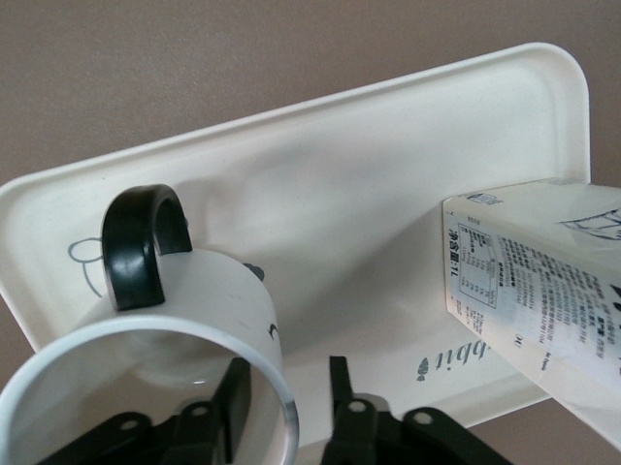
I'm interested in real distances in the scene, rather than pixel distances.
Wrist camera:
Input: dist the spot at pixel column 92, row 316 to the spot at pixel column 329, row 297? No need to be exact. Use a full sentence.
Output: The distance from the spot at pixel column 92, row 316 to the spot at pixel column 329, row 297 is 13 cm.
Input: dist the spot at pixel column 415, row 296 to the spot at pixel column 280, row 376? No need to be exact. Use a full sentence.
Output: The distance from the spot at pixel column 415, row 296 to the spot at pixel column 280, row 376 is 12 cm.
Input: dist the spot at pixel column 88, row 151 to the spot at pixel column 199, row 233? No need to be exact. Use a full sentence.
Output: The distance from the spot at pixel column 88, row 151 to the spot at pixel column 199, row 233 is 6 cm.
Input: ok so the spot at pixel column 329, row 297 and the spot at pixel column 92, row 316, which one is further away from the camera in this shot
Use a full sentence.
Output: Out of the spot at pixel column 329, row 297 and the spot at pixel column 92, row 316, the one further from the camera is the spot at pixel column 329, row 297.
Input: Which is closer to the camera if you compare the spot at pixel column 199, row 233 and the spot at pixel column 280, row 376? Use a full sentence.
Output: Comparing the spot at pixel column 199, row 233 and the spot at pixel column 280, row 376, the smaller distance from the camera belongs to the spot at pixel column 280, row 376.
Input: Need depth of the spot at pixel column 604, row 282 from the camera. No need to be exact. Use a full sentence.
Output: Seen from the camera, the spot at pixel column 604, row 282 lies at a depth of 12 cm.
